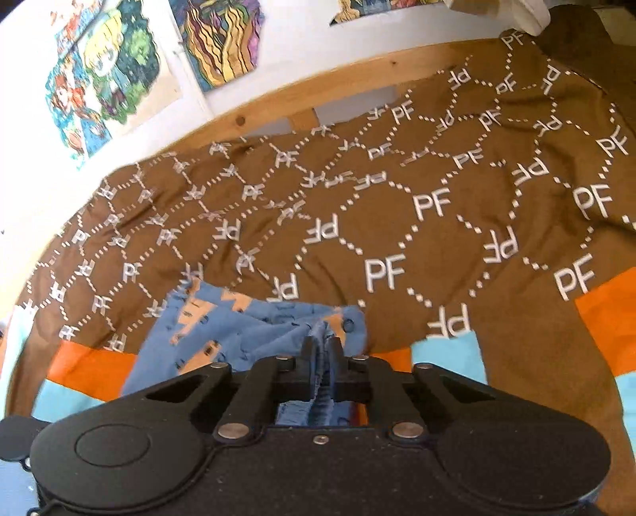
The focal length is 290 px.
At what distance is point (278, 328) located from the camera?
0.218m

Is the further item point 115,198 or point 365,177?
point 115,198

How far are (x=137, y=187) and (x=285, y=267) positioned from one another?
369mm

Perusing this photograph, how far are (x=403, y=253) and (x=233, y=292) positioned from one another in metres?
0.171

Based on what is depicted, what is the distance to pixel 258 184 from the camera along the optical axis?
43.7 centimetres

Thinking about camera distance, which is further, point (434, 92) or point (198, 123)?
point (198, 123)

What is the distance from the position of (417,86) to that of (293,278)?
31.7 cm

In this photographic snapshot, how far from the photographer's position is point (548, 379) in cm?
12.6

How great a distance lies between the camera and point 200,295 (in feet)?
0.998

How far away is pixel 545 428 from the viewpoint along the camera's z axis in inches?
1.87

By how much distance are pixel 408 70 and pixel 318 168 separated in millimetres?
226

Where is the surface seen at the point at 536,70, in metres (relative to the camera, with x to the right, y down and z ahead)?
(0.227, -0.217, 0.195)

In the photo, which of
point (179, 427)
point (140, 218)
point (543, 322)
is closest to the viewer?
point (179, 427)

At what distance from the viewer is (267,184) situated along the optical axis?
0.431m

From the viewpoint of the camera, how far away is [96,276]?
0.352 m

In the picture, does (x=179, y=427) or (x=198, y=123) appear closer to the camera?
(x=179, y=427)

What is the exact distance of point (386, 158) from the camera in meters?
0.341

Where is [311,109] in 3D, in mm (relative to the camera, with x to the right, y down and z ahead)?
(-19, -282, 454)

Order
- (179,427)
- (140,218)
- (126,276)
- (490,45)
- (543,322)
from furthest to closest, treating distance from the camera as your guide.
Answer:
(140,218)
(126,276)
(490,45)
(543,322)
(179,427)

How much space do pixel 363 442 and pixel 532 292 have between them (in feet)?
0.601

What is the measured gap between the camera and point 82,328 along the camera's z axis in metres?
0.317

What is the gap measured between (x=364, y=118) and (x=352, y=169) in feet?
0.412

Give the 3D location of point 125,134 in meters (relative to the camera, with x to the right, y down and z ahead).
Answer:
(-0.510, -0.364, 0.581)
